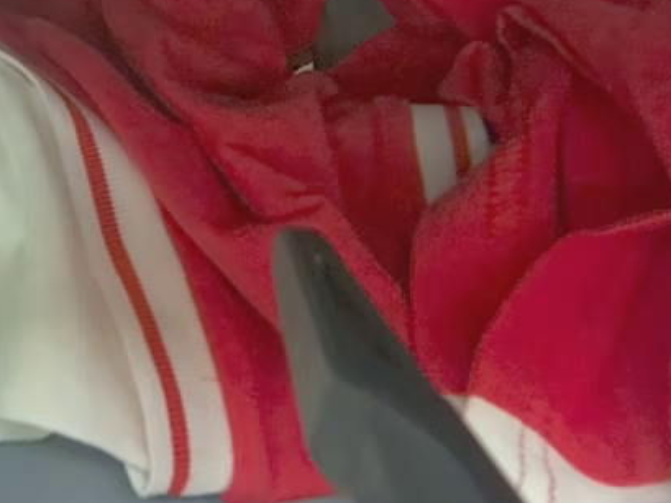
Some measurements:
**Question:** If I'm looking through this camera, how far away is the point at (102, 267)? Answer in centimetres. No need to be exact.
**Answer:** 12 centimetres

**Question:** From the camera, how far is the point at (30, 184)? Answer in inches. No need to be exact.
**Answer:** 5 inches

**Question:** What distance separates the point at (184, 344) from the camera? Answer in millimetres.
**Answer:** 124 millimetres

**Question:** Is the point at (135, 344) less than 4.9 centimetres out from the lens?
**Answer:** no

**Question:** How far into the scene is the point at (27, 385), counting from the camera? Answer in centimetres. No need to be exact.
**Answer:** 11 centimetres

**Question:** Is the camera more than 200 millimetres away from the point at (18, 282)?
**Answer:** no

